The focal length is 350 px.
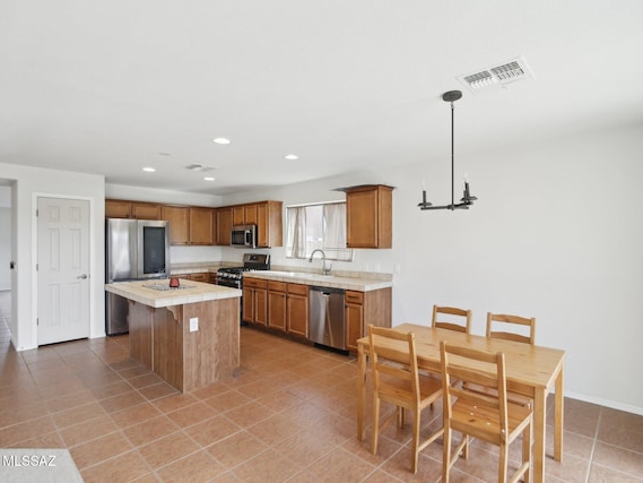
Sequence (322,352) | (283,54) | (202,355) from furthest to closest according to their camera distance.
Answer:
(322,352) → (202,355) → (283,54)

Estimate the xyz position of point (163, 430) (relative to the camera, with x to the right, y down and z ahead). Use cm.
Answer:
(-120, 143, 268)

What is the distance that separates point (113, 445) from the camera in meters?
2.47

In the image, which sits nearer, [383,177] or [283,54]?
[283,54]

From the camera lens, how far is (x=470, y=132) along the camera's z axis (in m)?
3.19

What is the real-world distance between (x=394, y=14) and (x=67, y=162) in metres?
4.40

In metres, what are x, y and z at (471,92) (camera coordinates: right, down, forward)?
(0.98, -0.98, 2.33)

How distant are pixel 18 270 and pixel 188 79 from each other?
161 inches

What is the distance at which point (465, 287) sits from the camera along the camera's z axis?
3.98 metres

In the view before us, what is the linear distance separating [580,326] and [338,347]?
2.57 metres

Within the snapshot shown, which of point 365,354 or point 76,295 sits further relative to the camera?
point 76,295

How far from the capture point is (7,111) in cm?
264

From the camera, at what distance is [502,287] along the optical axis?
3717 mm

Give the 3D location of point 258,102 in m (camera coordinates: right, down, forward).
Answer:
(-0.45, -0.98, 2.50)

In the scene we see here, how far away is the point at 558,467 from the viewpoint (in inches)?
90.9

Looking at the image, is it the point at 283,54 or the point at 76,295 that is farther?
the point at 76,295

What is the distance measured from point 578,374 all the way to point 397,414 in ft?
5.99

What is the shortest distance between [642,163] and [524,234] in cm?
105

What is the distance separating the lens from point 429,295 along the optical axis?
4281 mm

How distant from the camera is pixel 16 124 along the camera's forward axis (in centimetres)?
294

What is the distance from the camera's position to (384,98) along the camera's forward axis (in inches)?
96.1

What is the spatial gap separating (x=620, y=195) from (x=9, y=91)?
4.69m

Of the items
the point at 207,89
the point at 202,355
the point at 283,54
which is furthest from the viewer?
the point at 202,355
